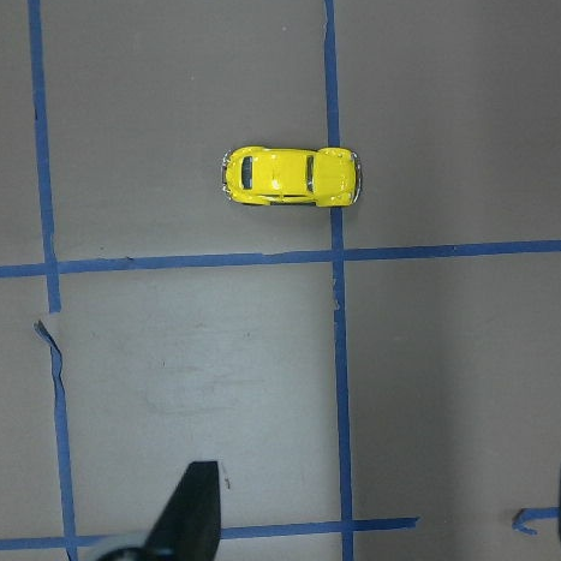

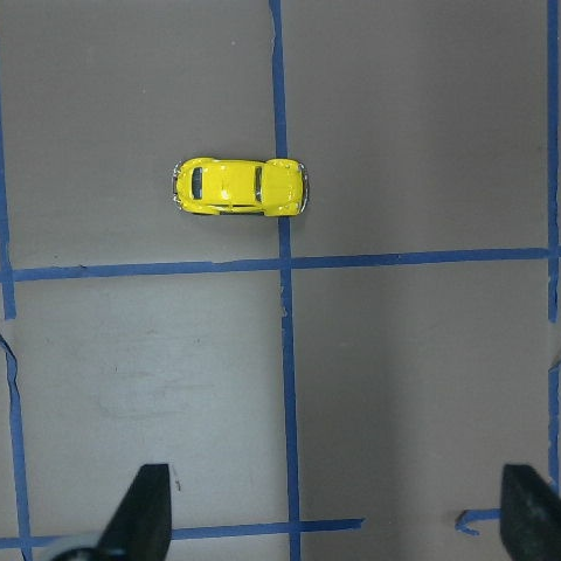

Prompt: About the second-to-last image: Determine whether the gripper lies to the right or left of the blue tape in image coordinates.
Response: right

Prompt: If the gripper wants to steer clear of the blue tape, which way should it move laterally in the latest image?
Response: right

